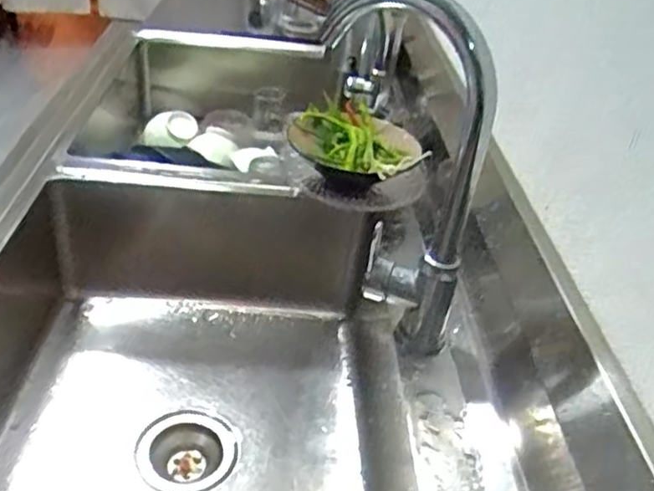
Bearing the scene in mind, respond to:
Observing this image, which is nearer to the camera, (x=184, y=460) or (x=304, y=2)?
(x=184, y=460)

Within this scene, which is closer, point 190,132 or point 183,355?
point 183,355

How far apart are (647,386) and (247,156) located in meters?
0.810

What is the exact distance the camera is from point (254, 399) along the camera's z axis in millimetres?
780

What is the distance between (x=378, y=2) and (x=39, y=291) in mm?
605

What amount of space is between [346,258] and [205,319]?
20.6 cm

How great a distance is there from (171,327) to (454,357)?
0.407 m

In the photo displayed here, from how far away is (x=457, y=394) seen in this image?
579 millimetres

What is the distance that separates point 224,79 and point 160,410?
784mm

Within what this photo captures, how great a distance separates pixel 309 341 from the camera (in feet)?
2.811

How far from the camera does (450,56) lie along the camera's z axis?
39.81 inches

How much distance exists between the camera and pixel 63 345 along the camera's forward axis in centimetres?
81.3

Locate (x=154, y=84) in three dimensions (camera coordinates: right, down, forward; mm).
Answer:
(-363, -338, 1370)

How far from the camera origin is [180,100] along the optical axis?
4.341ft

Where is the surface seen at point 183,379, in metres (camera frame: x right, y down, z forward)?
(-0.174, 0.162, 0.792)

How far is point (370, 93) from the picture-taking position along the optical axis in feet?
3.490

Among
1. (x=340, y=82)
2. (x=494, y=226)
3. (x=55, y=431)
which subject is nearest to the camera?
(x=494, y=226)

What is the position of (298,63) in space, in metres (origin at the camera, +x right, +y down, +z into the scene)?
(-0.055, -0.343, 1.233)

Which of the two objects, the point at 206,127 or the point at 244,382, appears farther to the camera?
the point at 206,127

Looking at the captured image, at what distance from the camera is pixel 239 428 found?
0.745 meters

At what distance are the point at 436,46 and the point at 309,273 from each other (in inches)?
17.01

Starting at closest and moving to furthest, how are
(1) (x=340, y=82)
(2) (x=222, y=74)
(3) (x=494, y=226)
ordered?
1. (3) (x=494, y=226)
2. (1) (x=340, y=82)
3. (2) (x=222, y=74)

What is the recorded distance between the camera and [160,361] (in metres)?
0.811
